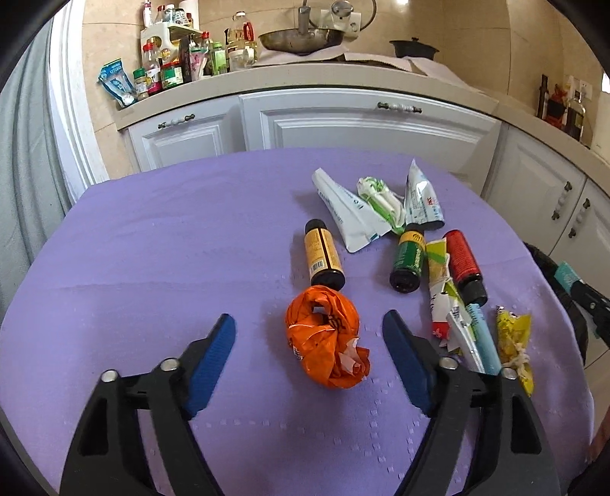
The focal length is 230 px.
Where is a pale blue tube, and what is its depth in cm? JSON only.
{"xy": [486, 345], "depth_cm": 10.9}
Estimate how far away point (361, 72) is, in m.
0.436
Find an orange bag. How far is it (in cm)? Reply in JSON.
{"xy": [323, 340], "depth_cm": 11.1}
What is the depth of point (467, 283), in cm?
14.8
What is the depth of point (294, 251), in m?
0.198
